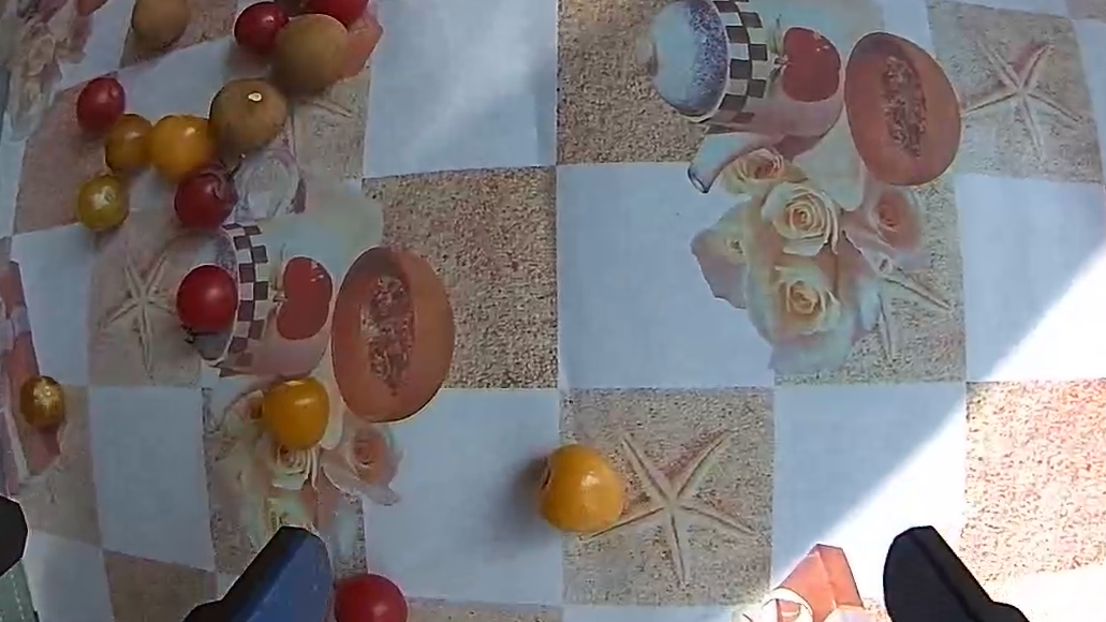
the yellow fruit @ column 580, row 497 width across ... 2.3 cm
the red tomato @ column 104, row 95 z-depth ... 18.8 cm
